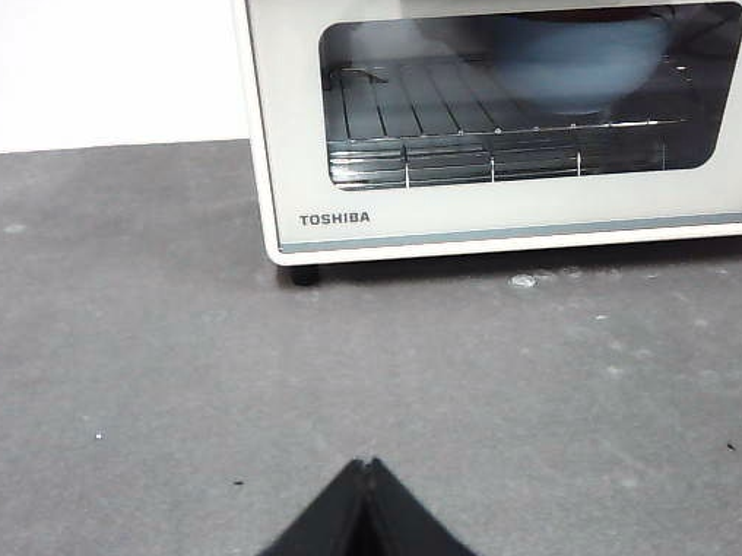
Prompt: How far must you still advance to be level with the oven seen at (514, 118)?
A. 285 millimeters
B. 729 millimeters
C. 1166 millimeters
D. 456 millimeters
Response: A

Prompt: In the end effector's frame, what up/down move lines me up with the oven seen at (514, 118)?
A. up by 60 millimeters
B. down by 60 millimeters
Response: A

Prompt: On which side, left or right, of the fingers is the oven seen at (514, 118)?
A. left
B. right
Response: B

